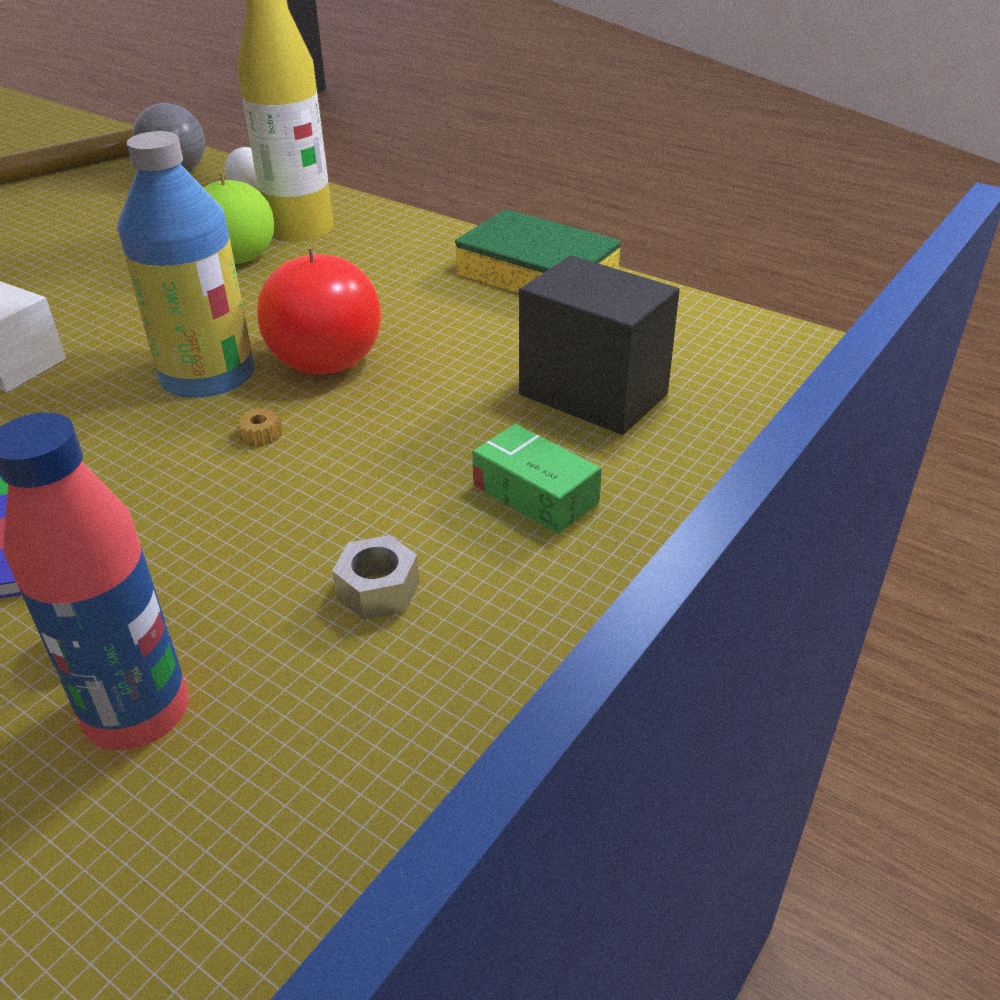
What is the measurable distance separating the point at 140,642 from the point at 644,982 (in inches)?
14.14

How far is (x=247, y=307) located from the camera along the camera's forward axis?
0.771m

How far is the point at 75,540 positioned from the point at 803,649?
0.429 metres

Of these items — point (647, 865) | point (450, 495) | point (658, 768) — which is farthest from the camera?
point (450, 495)

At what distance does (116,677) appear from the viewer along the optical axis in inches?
16.65

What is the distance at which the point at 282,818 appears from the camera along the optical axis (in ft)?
1.389

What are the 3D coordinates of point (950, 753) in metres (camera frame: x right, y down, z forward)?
(0.640, 0.360, 1.417)

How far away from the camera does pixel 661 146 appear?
3266 millimetres

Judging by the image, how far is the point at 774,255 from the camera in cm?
264.1

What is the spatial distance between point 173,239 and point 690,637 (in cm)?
41.0

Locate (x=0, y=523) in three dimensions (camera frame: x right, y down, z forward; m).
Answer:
(-0.280, 0.013, 0.560)

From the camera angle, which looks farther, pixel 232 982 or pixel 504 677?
pixel 504 677

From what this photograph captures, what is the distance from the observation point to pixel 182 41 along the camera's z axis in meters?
4.304

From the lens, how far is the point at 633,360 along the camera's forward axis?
0.603 m

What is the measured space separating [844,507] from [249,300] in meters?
0.476

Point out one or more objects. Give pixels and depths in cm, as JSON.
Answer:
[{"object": "box", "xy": [537, 477], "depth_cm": 55.8}, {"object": "gear", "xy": [259, 427], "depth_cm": 62.6}]

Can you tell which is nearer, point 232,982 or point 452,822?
point 452,822

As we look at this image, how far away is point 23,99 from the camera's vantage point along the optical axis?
3.832 feet
